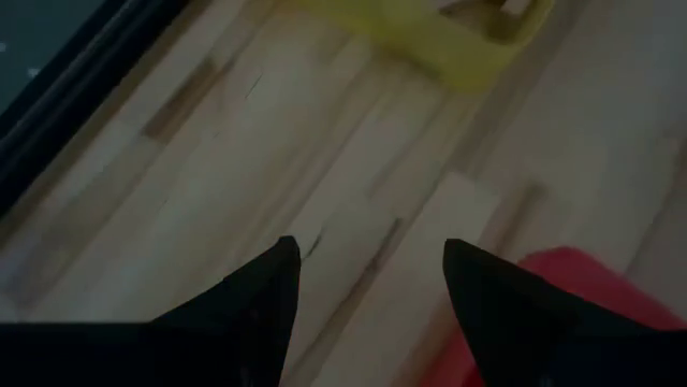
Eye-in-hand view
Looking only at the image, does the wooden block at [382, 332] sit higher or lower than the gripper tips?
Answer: lower
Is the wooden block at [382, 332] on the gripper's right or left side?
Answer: right
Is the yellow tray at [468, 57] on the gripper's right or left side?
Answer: right
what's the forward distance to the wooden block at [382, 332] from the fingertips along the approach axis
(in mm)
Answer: 87 millimeters
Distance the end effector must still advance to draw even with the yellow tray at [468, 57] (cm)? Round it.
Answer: 14 centimeters
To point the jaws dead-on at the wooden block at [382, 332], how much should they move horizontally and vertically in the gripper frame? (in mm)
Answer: 14 millimeters right, 106 millimeters down
